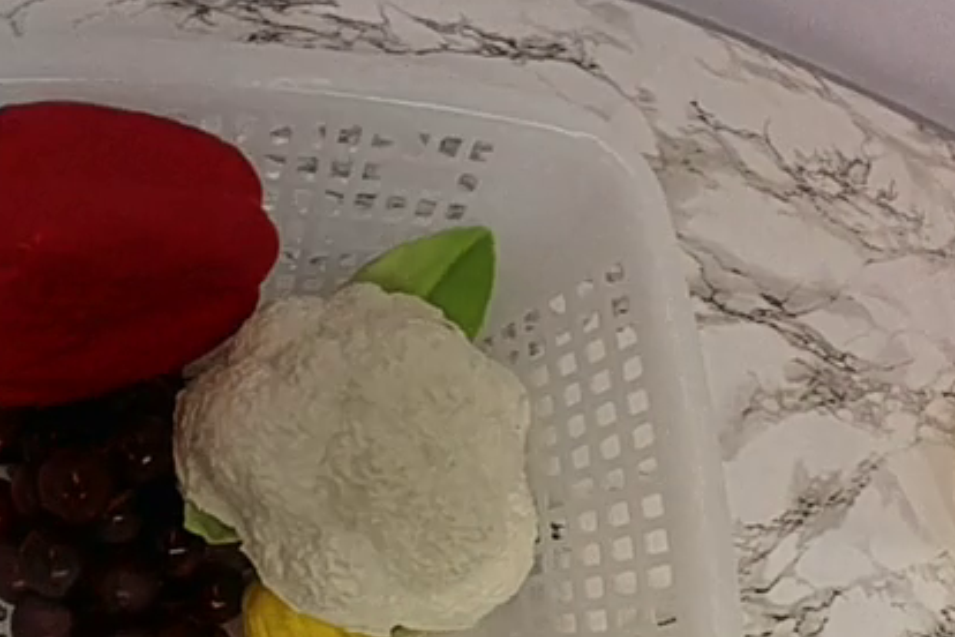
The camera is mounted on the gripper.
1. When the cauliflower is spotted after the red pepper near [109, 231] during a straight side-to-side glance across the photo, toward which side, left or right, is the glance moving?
right
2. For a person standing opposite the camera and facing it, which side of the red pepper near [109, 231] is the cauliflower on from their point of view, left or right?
left
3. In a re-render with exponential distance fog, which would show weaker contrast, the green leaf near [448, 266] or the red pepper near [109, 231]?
the green leaf
